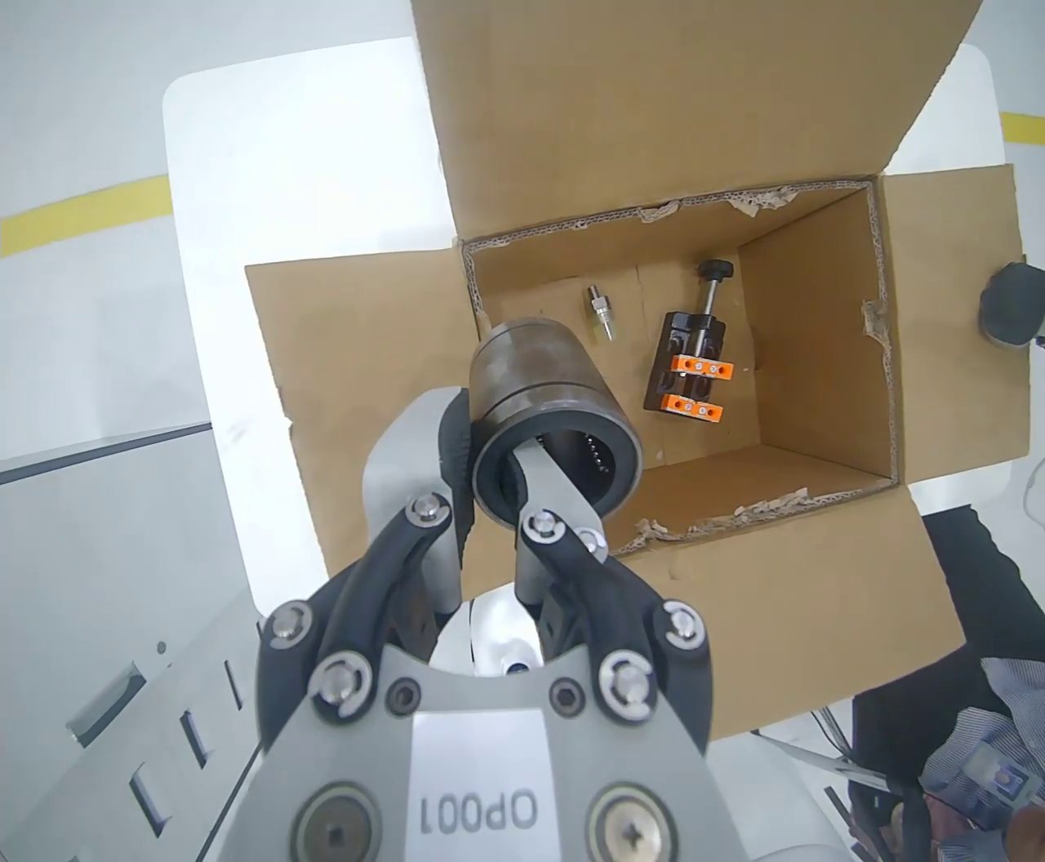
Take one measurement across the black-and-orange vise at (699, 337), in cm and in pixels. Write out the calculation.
True span ≈ 15.6 cm
Edge pixels: (680, 414), (719, 260)
Span in pixels = sqrt((719 - 680)^2 + (414 - 260)^2) = 159 px
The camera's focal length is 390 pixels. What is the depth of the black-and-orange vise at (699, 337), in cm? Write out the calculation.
Distance from the camera = focal length * true span / span in pixels = 390 * 15.6 / 159 = 38.3 cm
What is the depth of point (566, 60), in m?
0.171
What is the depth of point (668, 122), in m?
0.204
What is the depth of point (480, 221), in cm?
23.6
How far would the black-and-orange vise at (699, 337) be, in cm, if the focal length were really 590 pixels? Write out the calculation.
Distance from the camera = focal length * true span / span in pixels = 590 * 15.6 / 159 = 57.9 cm
